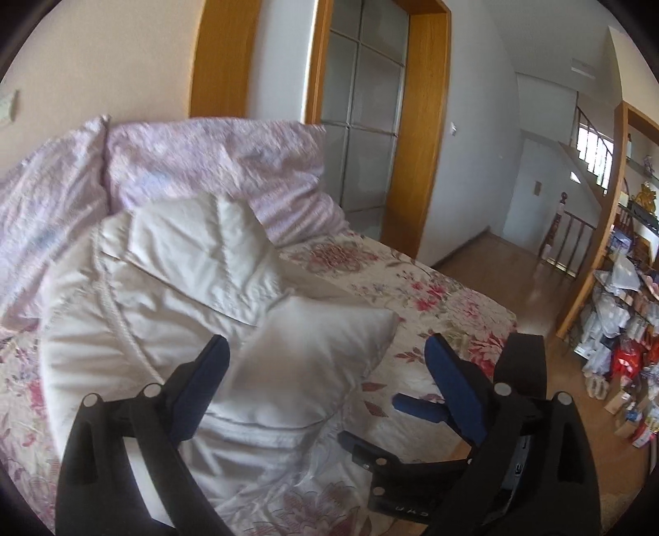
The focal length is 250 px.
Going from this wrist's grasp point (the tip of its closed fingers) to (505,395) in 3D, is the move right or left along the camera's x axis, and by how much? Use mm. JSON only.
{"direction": "right", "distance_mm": 57}

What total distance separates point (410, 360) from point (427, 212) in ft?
4.606

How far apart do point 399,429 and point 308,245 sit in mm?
444

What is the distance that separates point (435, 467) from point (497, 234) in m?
4.811

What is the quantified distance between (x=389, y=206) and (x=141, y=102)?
5.084 ft

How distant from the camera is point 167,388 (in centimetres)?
6.4

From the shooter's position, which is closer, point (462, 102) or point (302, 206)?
point (302, 206)

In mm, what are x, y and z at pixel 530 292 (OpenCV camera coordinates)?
(2150, 246, 2046)

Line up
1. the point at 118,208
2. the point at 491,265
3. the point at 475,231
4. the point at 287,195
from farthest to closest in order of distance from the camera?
the point at 475,231 → the point at 491,265 → the point at 287,195 → the point at 118,208

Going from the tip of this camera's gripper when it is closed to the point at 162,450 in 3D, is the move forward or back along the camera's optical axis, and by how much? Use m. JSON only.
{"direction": "back", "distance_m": 0.091}

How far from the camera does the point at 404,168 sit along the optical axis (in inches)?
58.25

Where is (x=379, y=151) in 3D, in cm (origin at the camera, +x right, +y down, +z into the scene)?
(31.4, -72.7, 141.9)

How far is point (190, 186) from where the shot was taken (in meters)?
0.400

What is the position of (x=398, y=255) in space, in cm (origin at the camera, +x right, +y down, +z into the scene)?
(17.0, -3.4, 59.8)

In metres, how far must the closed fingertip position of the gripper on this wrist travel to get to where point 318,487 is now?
0.157

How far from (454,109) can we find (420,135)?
342 mm

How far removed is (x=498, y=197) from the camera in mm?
3072

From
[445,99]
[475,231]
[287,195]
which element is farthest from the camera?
[475,231]

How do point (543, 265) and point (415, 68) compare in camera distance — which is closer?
point (415, 68)

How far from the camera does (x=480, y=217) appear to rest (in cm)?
266.5

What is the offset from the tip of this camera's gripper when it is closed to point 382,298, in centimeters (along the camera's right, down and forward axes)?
(9.6, 1.7, 30.7)

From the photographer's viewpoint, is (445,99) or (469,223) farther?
(469,223)

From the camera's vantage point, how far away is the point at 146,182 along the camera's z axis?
355 millimetres

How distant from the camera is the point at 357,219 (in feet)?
5.140

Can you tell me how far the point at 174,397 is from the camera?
6.1 cm

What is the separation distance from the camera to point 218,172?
0.434 metres

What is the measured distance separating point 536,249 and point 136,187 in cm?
510.3
